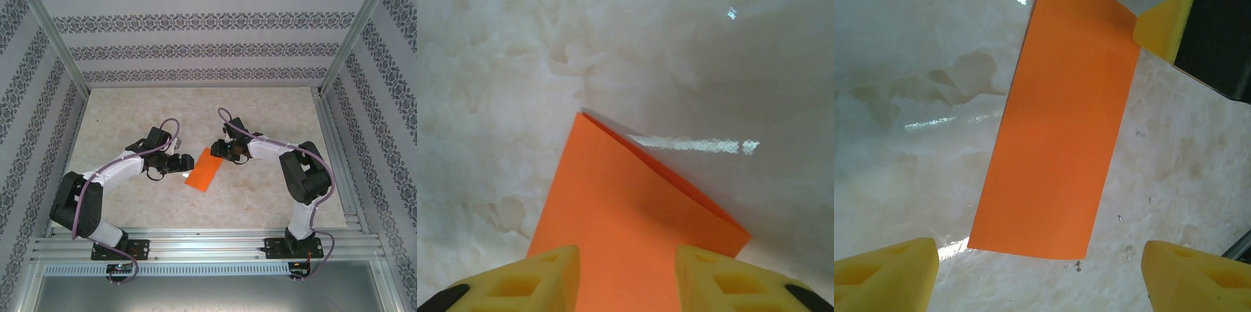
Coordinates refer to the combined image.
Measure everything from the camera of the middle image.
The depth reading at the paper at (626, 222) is 4.9 inches.
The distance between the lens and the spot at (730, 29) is 3.7 inches.
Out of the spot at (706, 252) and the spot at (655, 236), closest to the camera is the spot at (706, 252).
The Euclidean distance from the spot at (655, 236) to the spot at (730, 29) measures 3.5 inches.
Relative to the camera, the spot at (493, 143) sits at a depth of 6.8 inches.
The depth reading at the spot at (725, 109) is 3.9 inches.
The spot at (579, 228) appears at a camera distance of 5.5 inches.
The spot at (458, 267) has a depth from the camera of 8.5 inches.
